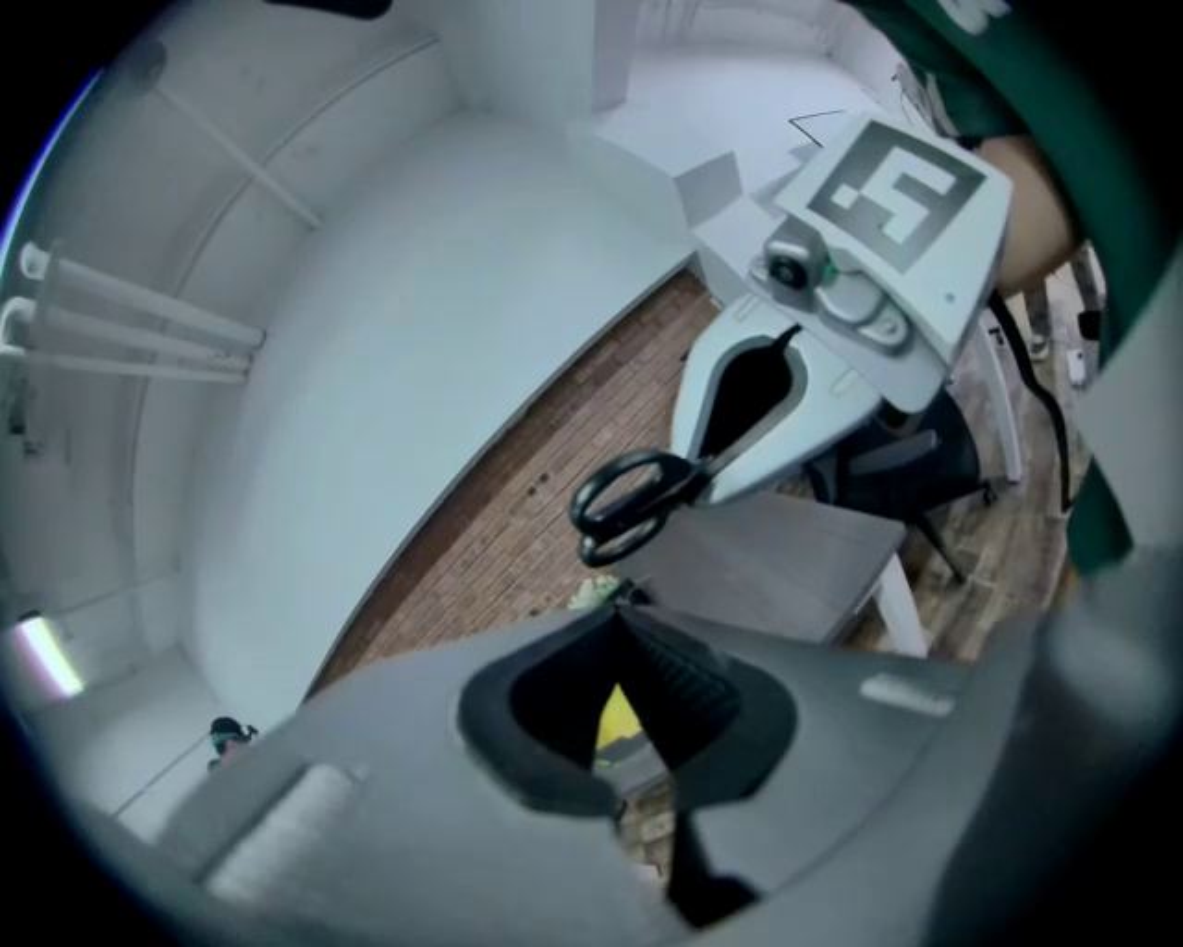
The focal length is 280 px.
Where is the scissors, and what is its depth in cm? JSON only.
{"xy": [614, 531], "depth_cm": 12.3}
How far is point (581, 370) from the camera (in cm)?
105.6
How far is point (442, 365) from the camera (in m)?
0.894
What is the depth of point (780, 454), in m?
0.112
